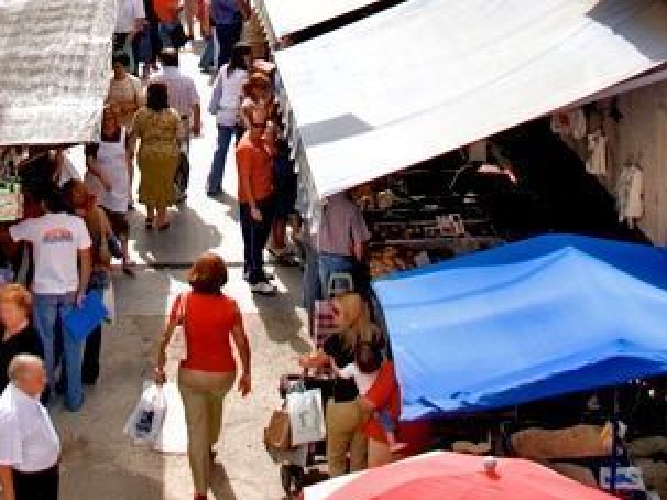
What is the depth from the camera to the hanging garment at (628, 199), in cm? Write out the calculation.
Opposite edges: (630, 163), (630, 226)
Physical size across the view ≈ 37.9 cm
Apparent size = 226 - 163 = 63 px
Focal length ≈ 1850 px
Depth = focal length · physical size / apparent size = 1850 · 37.9 / 63 = 1112.9 cm
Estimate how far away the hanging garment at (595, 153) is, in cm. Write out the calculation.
Opposite edges: (598, 129), (598, 177)
Physical size across the view ≈ 31.6 cm
Apparent size = 177 - 129 = 48 px
Depth = focal length · physical size / apparent size = 1850 · 31.6 / 48 = 1217.9 cm
